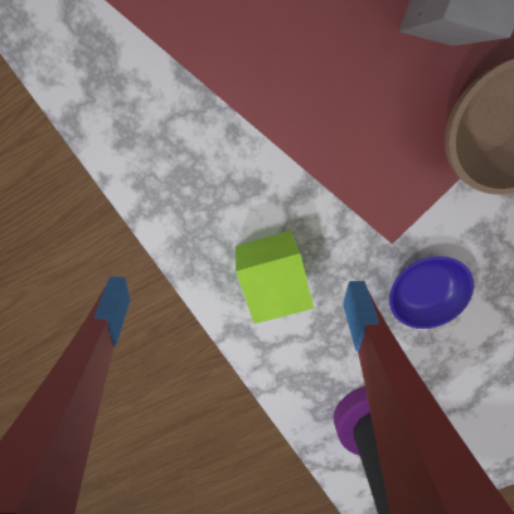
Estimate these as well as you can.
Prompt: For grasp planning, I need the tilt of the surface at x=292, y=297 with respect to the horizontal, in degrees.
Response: 0°.

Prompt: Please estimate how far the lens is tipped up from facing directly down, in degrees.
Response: 24°.

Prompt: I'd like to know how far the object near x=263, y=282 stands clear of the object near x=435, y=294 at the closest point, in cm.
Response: 8 cm.

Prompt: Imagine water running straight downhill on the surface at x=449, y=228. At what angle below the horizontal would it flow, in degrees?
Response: 0°.

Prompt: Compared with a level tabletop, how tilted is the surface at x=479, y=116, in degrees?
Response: 0°.

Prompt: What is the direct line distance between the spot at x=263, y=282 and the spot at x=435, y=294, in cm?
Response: 18 cm.

